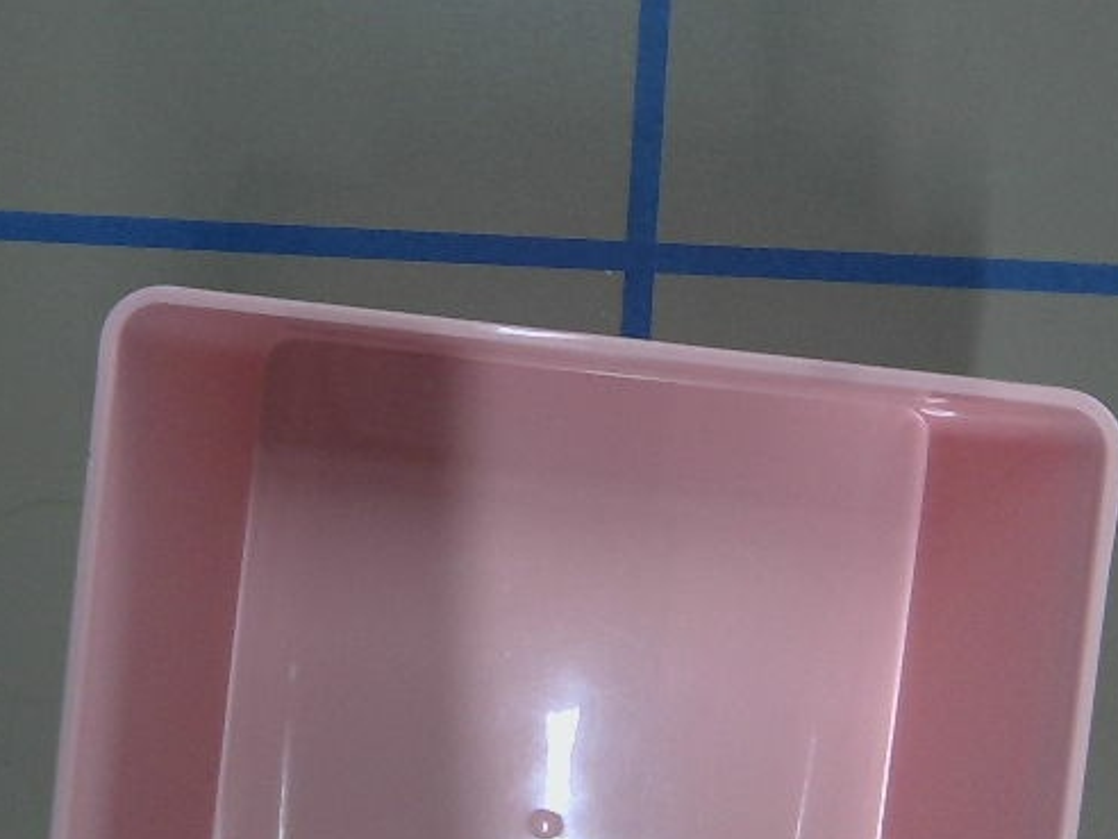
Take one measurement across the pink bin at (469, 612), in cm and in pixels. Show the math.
True size ~ 24.4 cm
Opposite edges: (79, 591), (1091, 695)
Size in the image = sqrt((1091 - 79)**2 + (695 - 591)**2) = 1017 px
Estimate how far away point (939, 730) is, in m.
0.318
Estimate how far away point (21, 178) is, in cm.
35.8
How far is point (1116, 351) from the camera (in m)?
0.345
